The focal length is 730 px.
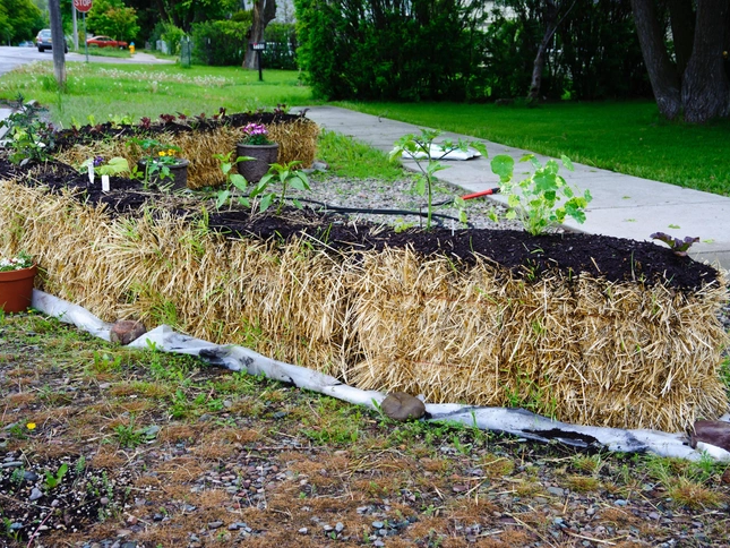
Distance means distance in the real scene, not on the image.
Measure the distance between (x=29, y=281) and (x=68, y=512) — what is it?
2361mm

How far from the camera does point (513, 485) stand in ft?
8.04

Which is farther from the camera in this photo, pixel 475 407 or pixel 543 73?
pixel 543 73

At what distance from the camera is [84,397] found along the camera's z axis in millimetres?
3077

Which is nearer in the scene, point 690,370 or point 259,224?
point 690,370

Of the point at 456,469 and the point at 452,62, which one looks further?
the point at 452,62

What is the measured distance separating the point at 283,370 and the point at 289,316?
0.81 ft

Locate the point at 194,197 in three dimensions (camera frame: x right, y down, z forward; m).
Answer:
(-1.01, -0.45, 4.29)

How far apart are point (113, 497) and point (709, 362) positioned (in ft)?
7.35

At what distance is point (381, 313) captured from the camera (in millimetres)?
3079

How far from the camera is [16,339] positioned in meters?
3.80

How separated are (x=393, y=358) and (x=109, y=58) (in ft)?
114

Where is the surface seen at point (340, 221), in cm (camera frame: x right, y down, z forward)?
(-13, -27, 368)

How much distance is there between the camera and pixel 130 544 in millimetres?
2119

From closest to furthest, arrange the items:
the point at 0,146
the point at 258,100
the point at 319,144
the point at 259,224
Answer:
the point at 259,224, the point at 0,146, the point at 319,144, the point at 258,100

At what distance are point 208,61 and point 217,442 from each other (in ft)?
100.0

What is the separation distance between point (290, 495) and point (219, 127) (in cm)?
587

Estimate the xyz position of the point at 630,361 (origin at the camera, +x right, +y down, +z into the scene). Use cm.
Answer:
(100, 33, 275)

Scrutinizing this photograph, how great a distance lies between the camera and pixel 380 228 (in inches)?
135

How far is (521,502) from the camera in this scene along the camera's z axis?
7.74ft

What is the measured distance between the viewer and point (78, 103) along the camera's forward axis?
12.8 meters

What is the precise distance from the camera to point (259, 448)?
267 cm

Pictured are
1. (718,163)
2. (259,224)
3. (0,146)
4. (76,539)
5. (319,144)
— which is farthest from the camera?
(319,144)
